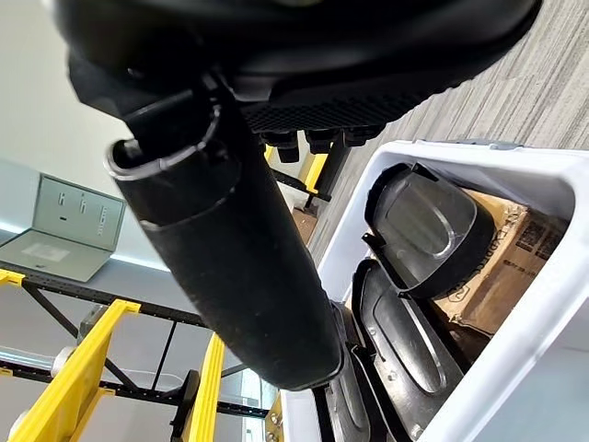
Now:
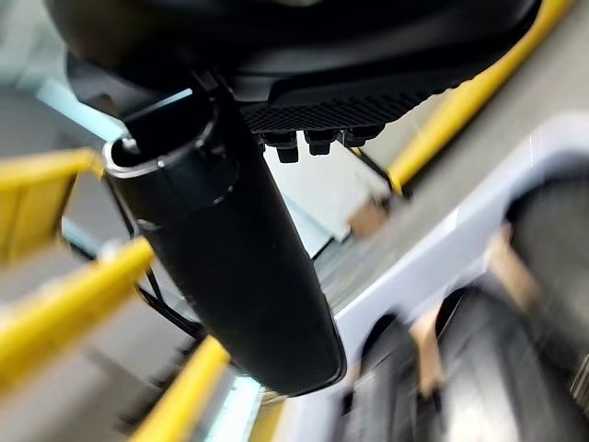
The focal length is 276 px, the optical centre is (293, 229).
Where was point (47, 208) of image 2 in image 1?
out of view
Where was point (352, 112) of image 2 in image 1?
on the gripper
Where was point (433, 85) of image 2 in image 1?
on the gripper
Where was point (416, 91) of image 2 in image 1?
on the gripper
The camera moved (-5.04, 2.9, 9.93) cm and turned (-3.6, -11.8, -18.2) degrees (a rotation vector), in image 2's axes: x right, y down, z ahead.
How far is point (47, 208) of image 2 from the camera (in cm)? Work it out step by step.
Same point in image 1: out of view, so can't triangulate
Depth ≈ 86.1 cm
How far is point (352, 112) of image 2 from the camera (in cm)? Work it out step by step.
Same point in image 1: it moves with the camera, so can't triangulate
Depth ≈ 7.0 cm
